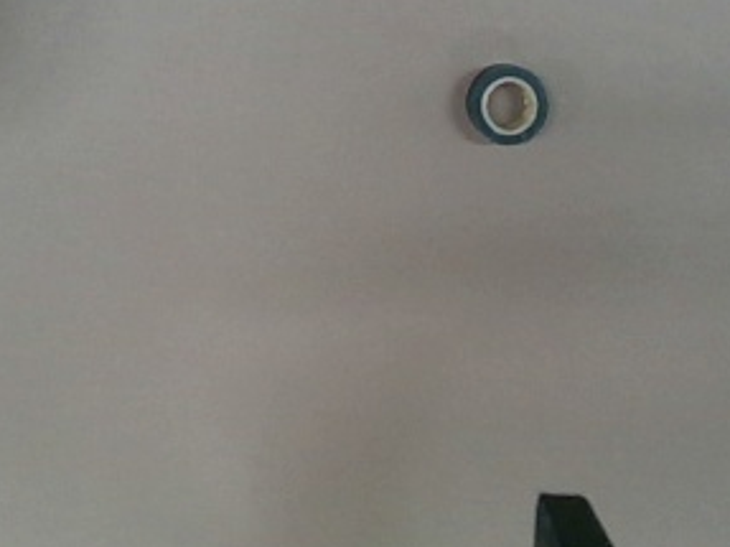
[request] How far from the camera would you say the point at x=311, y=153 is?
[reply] 0.675 m
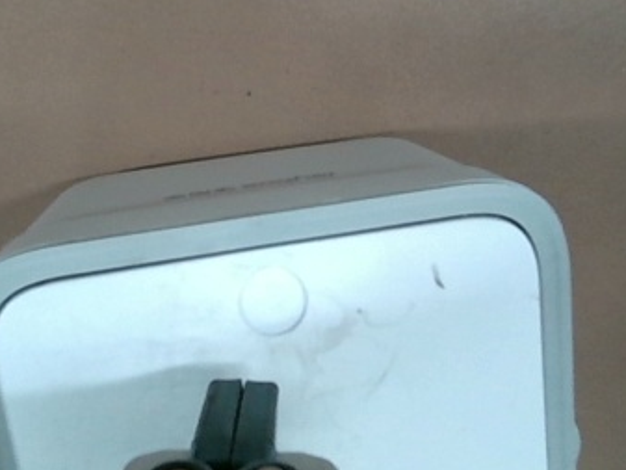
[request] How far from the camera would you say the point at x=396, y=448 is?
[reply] 0.179 m
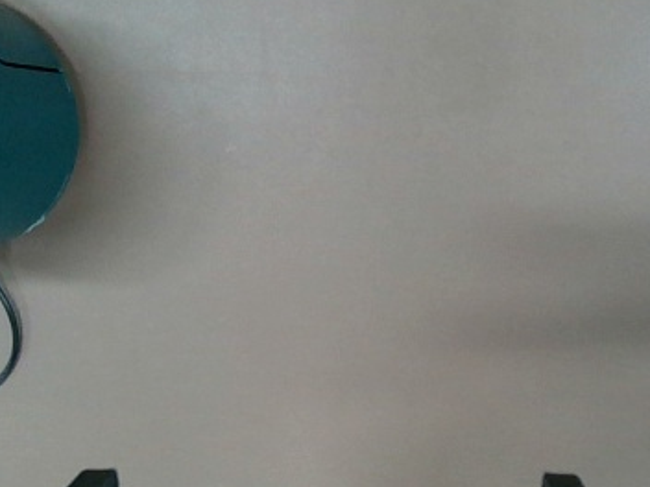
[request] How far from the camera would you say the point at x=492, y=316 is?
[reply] 0.681 m
